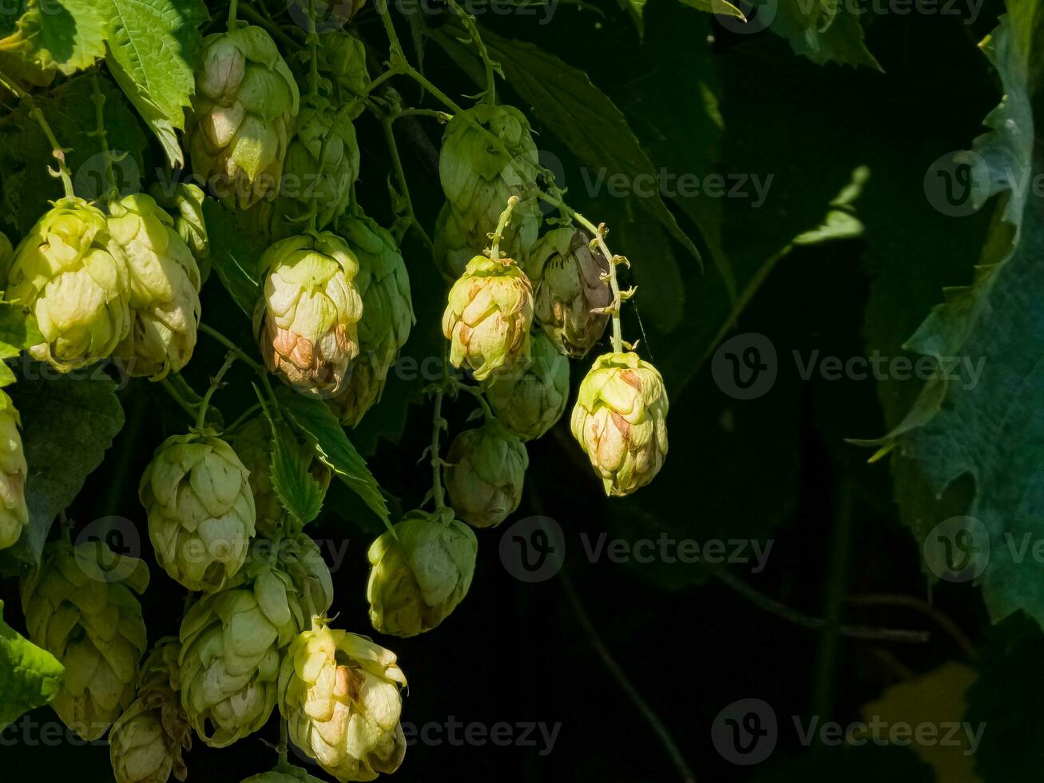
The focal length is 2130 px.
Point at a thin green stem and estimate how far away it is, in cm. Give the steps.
Pixel: (214, 388)
Opposite edges: (196, 428), (233, 351)
Apparent span = √((233 - 196)² + (428 - 351)²) = 85 px
Physical span ≈ 1.6 cm
Depth = focal length · physical span / apparent span = 2130 · 1.6 / 85 = 40.1 cm
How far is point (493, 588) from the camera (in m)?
0.67
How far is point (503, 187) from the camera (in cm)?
41.7
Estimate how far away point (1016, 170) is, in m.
0.50
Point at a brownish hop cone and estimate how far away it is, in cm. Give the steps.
Pixel: (308, 312)
Opposite edges: (308, 233), (310, 394)
Apparent span = √((310 - 308)² + (394 - 233)²) = 161 px
Physical span ≈ 3.0 cm
Depth = focal length · physical span / apparent span = 2130 · 3.0 / 161 = 39.7 cm
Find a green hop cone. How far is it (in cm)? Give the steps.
Pixel: (378, 314)
Opposite edges: (357, 423), (380, 227)
Apparent span = √((380 - 357)² + (423 - 227)²) = 197 px
Physical span ≈ 3.8 cm
Depth = focal length · physical span / apparent span = 2130 · 3.8 / 197 = 41.1 cm
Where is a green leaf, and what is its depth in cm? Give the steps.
Pixel: (577, 117)
Opposite edges: (483, 29), (699, 251)
Apparent span = √((699 - 483)² + (251 - 29)²) = 310 px
Physical span ≈ 6.9 cm
Depth = focal length · physical span / apparent span = 2130 · 6.9 / 310 = 47.4 cm
